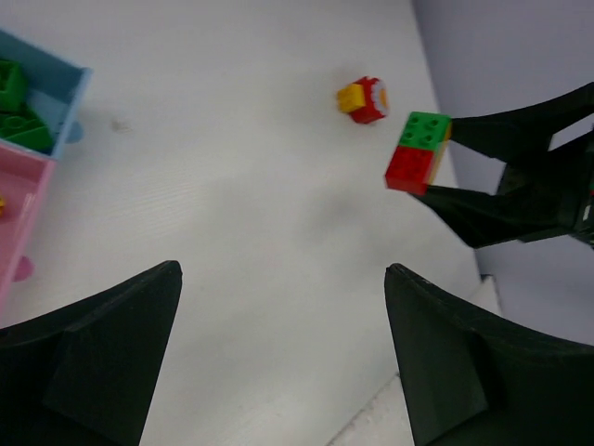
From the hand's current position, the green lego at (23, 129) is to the left.
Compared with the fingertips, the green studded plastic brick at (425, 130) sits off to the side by 11.2 centimeters right.
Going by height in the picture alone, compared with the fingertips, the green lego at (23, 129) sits higher.
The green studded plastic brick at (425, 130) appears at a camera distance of 29.4 centimeters.
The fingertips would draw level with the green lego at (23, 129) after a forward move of 14.4 centimeters.
